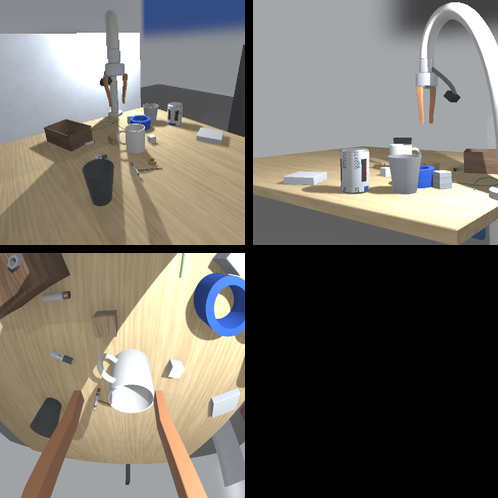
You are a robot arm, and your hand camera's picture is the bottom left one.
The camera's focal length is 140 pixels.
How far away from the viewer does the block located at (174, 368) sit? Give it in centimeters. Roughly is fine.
I'd say 27 cm.
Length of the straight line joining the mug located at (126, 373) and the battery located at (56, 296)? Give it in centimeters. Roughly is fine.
roughly 18 cm
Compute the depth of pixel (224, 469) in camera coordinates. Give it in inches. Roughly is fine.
That's 33 in.
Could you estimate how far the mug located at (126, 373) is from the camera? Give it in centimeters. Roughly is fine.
Approximately 22 cm.
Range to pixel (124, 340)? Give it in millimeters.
That's 265 mm.
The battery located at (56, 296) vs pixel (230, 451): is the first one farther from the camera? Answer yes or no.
no
